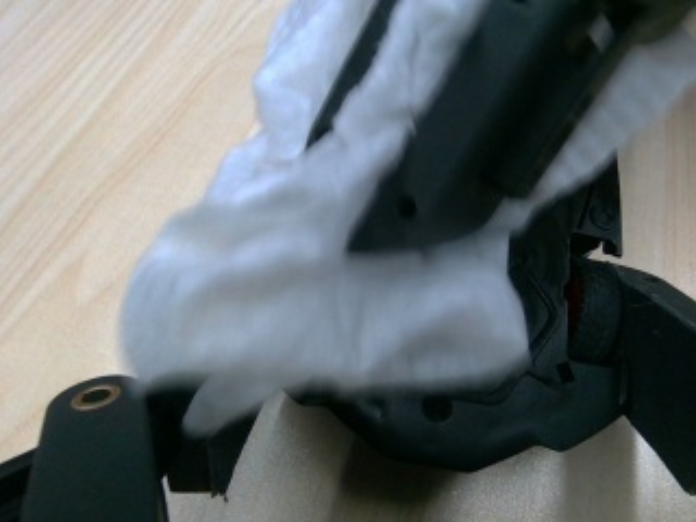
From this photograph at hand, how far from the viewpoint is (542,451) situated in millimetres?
94

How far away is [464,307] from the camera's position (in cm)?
6.4

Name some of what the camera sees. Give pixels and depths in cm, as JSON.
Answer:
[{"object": "wipe", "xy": [333, 294], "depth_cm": 6.3}]

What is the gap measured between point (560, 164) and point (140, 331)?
5.8 cm

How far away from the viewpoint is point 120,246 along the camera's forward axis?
141 millimetres

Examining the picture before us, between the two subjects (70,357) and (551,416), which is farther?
(70,357)

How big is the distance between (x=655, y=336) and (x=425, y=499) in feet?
0.182

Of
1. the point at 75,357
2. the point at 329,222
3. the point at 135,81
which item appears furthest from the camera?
the point at 135,81

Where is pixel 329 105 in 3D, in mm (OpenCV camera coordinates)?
(-3, -23, 69)

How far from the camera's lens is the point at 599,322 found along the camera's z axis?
0.074 m

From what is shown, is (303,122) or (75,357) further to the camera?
(75,357)

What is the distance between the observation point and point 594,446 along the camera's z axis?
0.093 m

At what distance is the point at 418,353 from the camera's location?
6.6 centimetres

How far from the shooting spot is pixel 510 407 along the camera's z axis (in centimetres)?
7.6

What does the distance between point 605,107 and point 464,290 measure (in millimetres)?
32

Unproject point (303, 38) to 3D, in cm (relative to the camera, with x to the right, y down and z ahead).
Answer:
(-0.7, -3.6, 7.6)

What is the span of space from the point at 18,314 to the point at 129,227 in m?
0.036

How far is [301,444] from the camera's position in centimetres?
10.4
